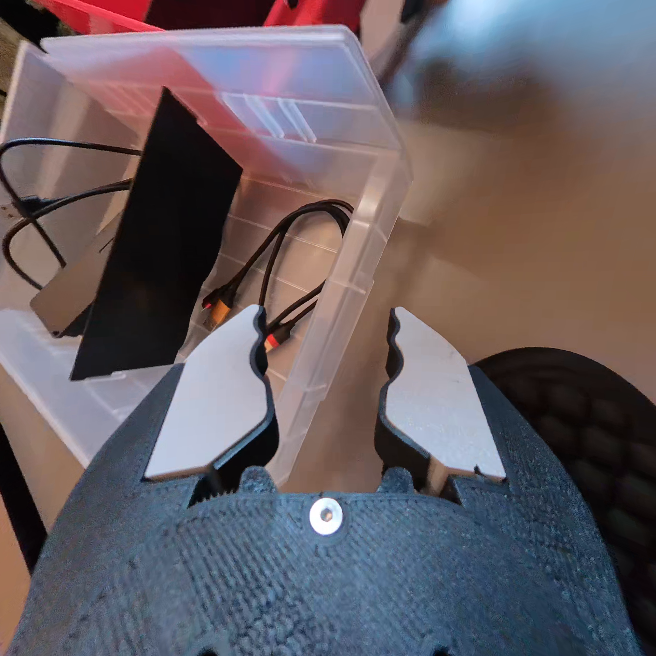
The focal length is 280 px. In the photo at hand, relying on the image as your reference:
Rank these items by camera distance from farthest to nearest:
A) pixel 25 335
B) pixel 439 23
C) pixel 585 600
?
1. pixel 25 335
2. pixel 439 23
3. pixel 585 600

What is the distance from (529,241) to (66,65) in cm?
33.2

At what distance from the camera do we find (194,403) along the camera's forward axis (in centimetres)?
7.6

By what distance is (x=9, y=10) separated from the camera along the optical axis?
1.405 meters

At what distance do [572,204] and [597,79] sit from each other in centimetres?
6.7

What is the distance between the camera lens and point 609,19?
146 mm

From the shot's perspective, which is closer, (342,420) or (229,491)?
(229,491)

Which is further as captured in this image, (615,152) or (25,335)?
(25,335)

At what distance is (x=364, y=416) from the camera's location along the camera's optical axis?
18.8 cm

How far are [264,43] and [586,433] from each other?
214 mm

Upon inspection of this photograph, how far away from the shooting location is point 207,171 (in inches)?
8.07

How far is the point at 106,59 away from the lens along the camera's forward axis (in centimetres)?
16.8

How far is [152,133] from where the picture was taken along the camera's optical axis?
16.3 centimetres

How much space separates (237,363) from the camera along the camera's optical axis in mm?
90

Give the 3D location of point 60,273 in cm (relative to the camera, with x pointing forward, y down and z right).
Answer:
(23.0, -4.6, -22.4)

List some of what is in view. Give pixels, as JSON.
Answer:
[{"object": "clear bin", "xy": [372, 220]}]

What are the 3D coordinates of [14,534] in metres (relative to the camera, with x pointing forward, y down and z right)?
(0.324, 0.243, -0.369)

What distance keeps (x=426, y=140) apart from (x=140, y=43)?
0.546 feet
